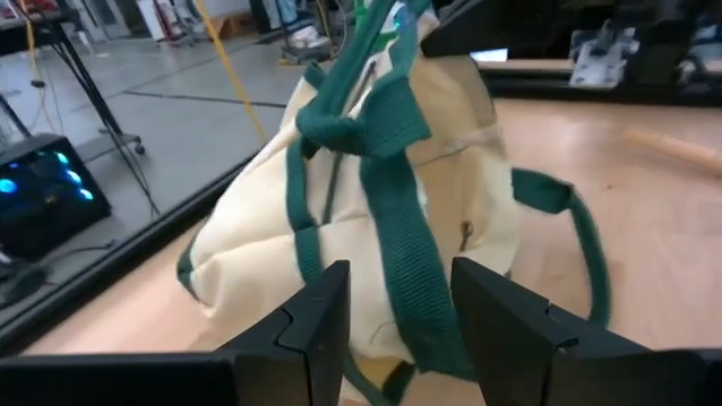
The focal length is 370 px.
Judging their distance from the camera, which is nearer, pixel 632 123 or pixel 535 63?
pixel 632 123

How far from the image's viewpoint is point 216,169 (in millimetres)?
2309

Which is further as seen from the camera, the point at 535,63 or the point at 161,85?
the point at 161,85

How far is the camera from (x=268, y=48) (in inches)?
196.20

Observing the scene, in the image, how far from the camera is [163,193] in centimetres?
215.5

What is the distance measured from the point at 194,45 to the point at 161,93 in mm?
1887

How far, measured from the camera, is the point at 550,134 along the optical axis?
1.304 ft

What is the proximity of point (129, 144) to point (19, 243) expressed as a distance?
3.806ft

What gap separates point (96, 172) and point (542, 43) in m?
3.063

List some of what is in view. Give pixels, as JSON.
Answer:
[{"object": "green handle strap", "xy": [402, 244]}]

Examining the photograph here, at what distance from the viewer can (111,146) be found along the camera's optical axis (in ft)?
8.430

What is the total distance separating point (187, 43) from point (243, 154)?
4168 mm

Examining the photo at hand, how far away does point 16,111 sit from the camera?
255.7 cm

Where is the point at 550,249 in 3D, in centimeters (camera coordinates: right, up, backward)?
(13.6, -3.3, -26.1)

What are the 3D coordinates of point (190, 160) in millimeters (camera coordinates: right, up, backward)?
(-1151, 290, -2480)

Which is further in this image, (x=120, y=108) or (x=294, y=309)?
(x=120, y=108)

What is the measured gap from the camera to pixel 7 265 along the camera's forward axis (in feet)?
5.911

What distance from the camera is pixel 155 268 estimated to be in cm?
30.7
